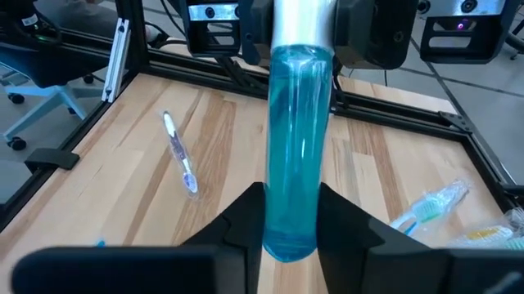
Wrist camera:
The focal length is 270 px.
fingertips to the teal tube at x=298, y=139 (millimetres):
30
